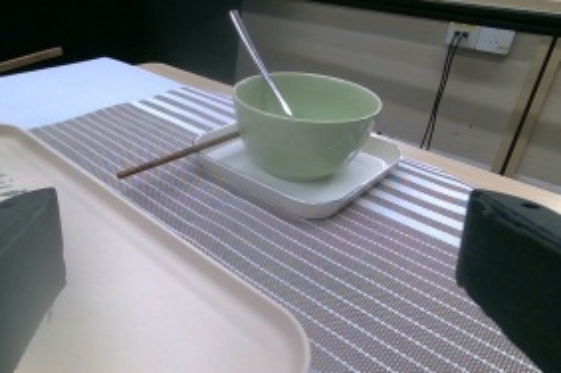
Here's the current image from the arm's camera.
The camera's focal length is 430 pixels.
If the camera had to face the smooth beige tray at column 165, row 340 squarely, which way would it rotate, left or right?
Left.

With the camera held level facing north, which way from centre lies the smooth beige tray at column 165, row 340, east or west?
West.

